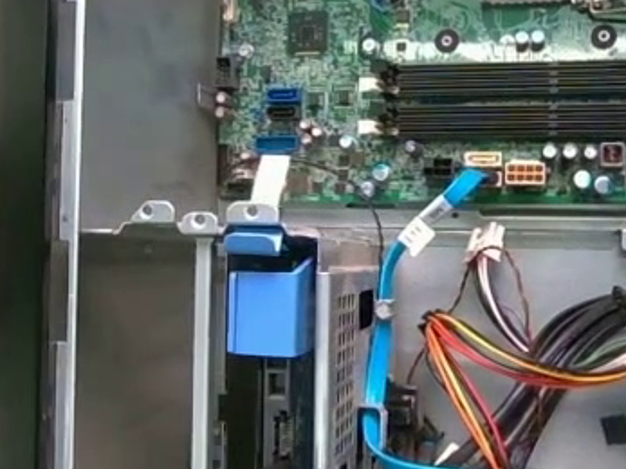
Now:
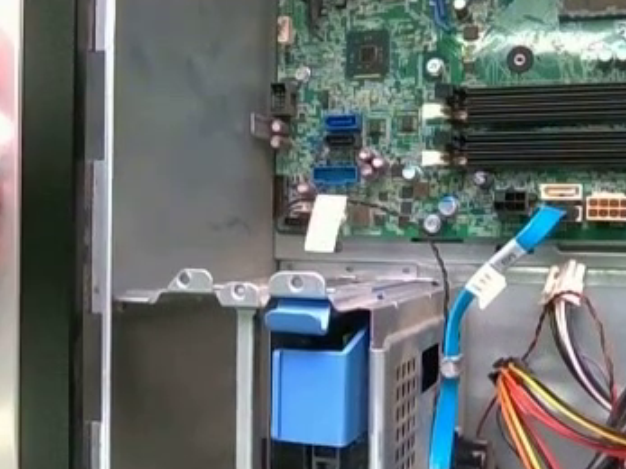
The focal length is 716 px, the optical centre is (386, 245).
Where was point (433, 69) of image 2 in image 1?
[368, 48]
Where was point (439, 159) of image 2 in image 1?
[373, 128]
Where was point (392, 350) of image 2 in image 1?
[335, 280]
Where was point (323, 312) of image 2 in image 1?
[276, 236]
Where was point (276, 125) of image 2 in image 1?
[221, 97]
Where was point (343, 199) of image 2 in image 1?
[286, 160]
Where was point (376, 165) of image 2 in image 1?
[315, 134]
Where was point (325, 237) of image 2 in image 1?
[270, 192]
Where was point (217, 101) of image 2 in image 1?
[167, 69]
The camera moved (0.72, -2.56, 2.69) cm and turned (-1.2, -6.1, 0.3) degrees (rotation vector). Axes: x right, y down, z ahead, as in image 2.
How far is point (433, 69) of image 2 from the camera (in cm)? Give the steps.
Match in image 1: (368, 48)
Lens distortion: small
Without the rotation = (368, 48) rotated by (1.2, 6.1, -0.3) degrees = (443, 31)
Parallax in y = 31 − 69 = -38 px
Pixels from centre = 31 − 245 = -214 px
Depth = (focal length × move down − pixels from centre × move ahead) ÷ parallax = (716 × (-2.56) − (-214) × 2.69) ÷ (-38) = (-1832.96 − (-575.66)) ÷ (-38) = -1257.3 ÷ (-38) = 33.1 cm
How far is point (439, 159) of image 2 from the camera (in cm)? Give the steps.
Match in image 1: (373, 128)
Lens distortion: small
Without the rotation = (373, 128) rotated by (1.2, 6.1, -0.3) degrees = (449, 112)
Parallax in y = 112 − 159 = -47 px
Pixels from centre = 112 − 245 = -133 px
Depth = (focal length × move down − pixels from centre × move ahead) ÷ parallax = (716 × (-2.56) − (-133) × 2.69) ÷ (-47) = (-1832.96 − (-357.77)) ÷ (-47) = -1475.19 ÷ (-47) = 31.4 cm
